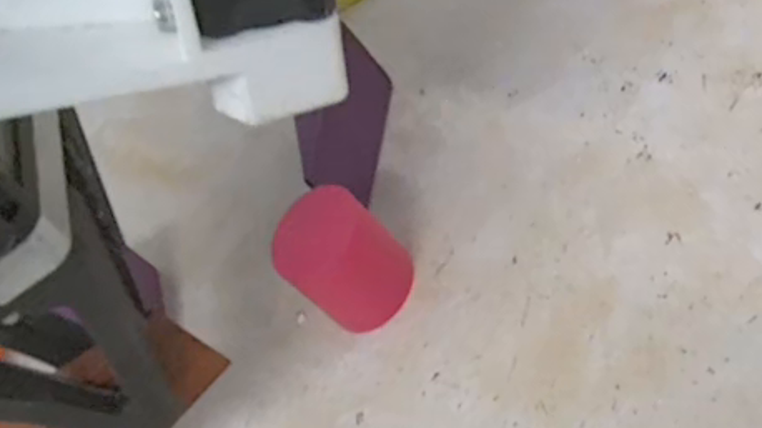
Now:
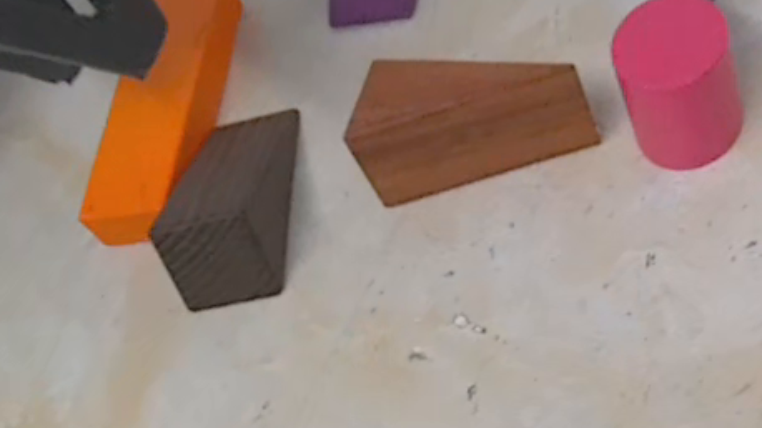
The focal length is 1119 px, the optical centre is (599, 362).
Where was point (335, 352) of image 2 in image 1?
out of view
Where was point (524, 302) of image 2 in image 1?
out of view
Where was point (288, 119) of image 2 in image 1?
hidden
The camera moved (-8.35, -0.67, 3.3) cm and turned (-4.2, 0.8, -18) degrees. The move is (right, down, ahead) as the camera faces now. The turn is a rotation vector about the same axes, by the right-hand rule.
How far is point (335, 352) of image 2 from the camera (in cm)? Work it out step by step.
In image 1: out of view, so can't triangulate
Estimated depth ≈ 30.0 cm
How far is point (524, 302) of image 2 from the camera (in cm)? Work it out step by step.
In image 1: out of view, so can't triangulate
Estimated depth ≈ 29.1 cm
